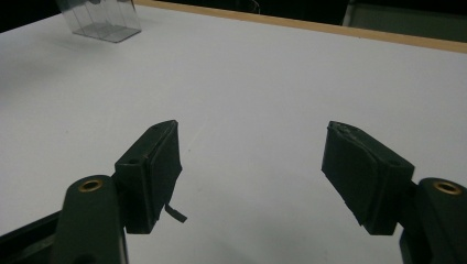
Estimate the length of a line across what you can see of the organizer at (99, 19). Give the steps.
Physical size ≈ 13.0 cm
Opposite edges: (66, 21), (138, 21)
Size in pixels = 138 − 66 = 72 px
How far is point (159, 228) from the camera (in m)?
0.16
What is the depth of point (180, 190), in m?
0.18
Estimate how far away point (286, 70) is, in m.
0.29
